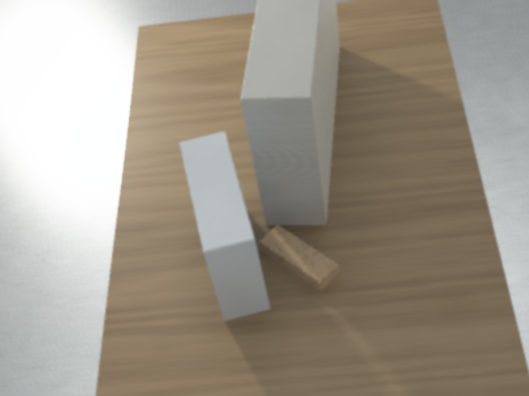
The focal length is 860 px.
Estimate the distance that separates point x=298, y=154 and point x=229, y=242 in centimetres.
8.6 cm

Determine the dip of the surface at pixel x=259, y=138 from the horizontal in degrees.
90°

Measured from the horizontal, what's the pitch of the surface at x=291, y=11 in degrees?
0°

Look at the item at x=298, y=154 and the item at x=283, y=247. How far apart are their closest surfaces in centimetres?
0.7 cm

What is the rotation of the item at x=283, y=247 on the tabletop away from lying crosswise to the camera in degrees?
44°

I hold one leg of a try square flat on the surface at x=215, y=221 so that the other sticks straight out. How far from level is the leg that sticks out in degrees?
90°

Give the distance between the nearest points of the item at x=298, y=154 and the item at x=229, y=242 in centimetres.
1.3 cm

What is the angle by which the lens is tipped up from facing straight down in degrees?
42°

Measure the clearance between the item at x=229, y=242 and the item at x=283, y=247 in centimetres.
0.4 cm

